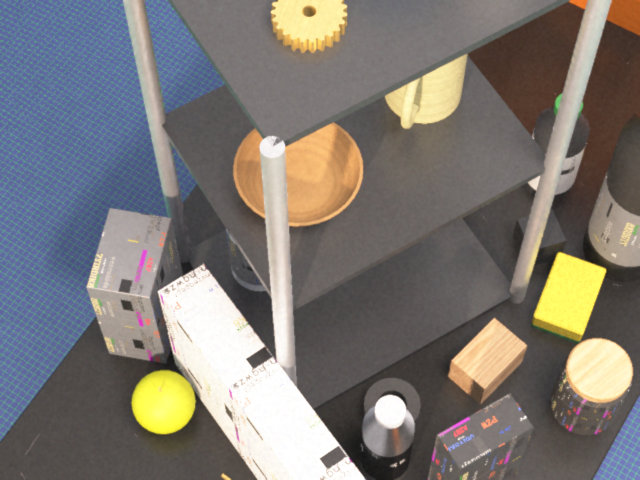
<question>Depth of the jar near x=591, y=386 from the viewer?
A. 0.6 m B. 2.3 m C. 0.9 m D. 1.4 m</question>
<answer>D</answer>
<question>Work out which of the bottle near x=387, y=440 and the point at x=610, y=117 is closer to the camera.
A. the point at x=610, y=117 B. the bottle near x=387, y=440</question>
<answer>B</answer>
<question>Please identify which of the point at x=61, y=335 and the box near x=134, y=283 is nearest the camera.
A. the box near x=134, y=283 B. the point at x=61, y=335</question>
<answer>A</answer>
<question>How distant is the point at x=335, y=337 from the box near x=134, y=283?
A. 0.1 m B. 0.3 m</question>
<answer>B</answer>
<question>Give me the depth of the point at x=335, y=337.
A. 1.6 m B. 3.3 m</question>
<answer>A</answer>
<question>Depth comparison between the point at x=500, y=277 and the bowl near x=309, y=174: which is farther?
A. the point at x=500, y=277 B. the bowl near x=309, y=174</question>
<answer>A</answer>
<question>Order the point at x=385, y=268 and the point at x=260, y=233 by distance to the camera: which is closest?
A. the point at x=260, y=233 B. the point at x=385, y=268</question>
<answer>A</answer>
